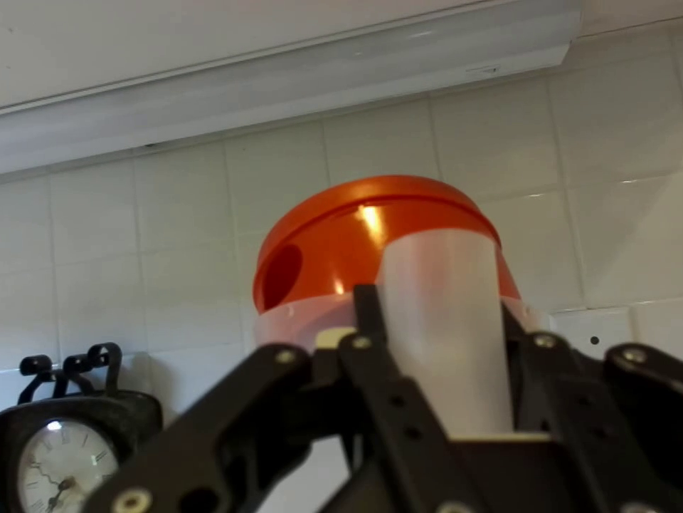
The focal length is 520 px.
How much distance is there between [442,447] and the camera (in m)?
0.084

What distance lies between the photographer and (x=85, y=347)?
1.882 ft

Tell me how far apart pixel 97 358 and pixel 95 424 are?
0.065 m

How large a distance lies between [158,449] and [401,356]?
0.066 m

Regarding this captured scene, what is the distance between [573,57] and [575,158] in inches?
3.83

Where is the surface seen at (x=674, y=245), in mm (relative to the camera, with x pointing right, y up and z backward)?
(300, 10, -477)

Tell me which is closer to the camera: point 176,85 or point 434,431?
point 434,431

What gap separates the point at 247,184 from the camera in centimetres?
55.0

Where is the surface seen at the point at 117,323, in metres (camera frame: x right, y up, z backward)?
(-0.245, -0.074, -0.568)

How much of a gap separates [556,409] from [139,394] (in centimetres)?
52.5

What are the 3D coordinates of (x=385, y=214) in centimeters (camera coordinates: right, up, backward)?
(1.6, 1.5, -18.6)

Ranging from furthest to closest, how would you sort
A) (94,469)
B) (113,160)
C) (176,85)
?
(113,160) > (94,469) > (176,85)

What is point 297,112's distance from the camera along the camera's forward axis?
0.516 meters

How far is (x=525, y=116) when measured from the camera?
507 mm

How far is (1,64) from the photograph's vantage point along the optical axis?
412mm

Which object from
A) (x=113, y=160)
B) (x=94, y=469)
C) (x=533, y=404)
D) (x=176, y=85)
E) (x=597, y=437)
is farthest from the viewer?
(x=113, y=160)

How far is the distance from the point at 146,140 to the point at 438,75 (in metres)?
0.300

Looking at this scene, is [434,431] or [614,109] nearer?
[434,431]

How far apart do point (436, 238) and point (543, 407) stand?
57 mm

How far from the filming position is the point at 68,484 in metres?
0.516

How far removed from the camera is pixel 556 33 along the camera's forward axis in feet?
1.393

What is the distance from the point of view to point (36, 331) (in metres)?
0.587

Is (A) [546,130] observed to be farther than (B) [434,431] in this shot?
Yes
